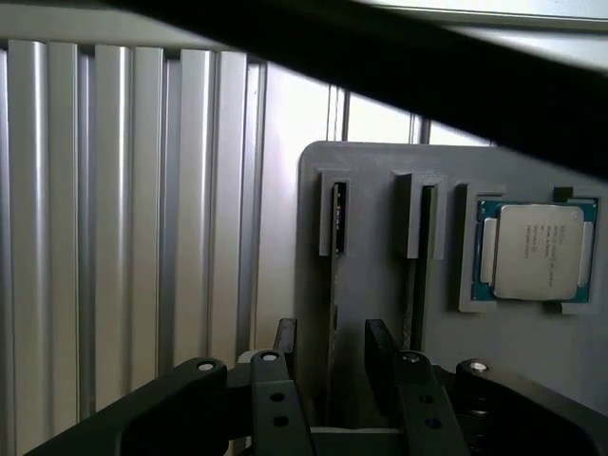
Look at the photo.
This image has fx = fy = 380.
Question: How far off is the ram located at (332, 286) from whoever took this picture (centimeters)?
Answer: 16.0 cm

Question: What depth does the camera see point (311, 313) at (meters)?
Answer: 0.182 m

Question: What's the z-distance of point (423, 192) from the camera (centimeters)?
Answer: 15.3 cm

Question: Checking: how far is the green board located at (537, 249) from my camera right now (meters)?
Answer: 0.163 m

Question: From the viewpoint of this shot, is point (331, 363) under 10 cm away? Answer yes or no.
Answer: No

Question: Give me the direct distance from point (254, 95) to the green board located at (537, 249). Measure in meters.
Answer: 0.147 m

